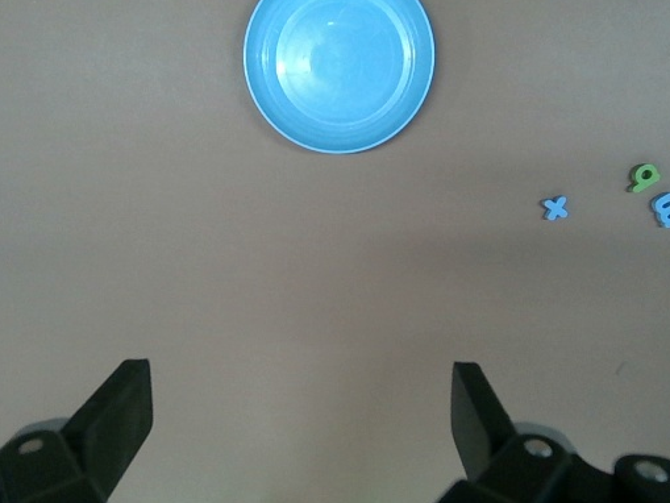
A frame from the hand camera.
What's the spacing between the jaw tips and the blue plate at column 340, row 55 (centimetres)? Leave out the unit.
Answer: 43
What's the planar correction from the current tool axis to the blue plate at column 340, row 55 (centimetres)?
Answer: right: 2, up: 18
